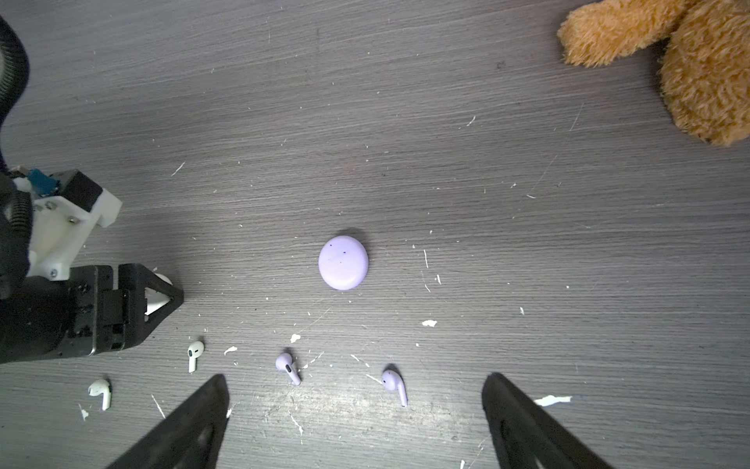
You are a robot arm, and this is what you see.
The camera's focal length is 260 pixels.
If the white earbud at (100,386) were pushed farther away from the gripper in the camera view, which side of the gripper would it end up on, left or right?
left
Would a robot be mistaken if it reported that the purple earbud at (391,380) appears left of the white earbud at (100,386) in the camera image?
yes
